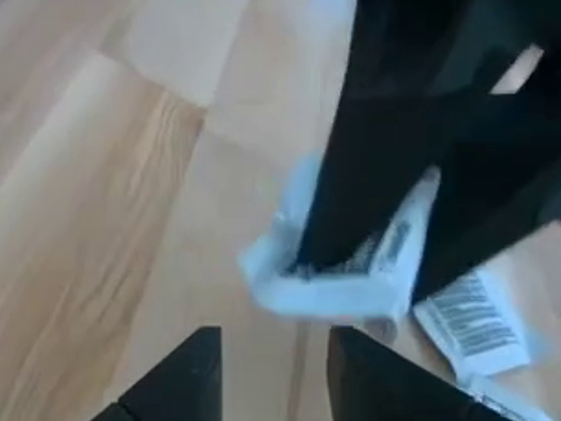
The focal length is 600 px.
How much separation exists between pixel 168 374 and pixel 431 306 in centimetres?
14.3

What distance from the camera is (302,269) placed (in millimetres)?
122

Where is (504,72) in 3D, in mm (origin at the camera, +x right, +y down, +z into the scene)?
(43, -27, 123)

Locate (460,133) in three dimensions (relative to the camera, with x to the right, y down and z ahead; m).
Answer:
(0.035, -0.015, 0.122)

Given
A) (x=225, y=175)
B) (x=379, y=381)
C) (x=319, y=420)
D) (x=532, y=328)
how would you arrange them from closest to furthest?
(x=379, y=381) < (x=319, y=420) < (x=225, y=175) < (x=532, y=328)

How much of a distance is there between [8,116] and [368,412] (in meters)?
0.137

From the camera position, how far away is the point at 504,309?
0.232m

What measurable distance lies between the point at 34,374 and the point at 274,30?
0.710 feet

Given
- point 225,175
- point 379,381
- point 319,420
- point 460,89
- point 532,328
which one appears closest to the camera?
point 379,381

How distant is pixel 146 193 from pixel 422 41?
0.300 ft

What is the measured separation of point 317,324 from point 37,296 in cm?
8.1

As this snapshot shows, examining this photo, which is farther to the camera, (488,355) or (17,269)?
(488,355)

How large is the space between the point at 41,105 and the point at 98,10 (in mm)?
67

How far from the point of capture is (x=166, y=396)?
2.90 inches

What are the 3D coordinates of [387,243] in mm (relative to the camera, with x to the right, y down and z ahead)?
(21, 7, 120)

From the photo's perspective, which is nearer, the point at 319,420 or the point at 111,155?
the point at 319,420

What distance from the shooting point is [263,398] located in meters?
0.150

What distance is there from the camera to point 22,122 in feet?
0.557

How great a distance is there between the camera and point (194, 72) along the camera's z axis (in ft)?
0.767

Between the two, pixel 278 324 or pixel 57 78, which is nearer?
pixel 278 324

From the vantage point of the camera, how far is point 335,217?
12.3cm

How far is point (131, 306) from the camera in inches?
5.81

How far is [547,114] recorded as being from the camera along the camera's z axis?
139 millimetres
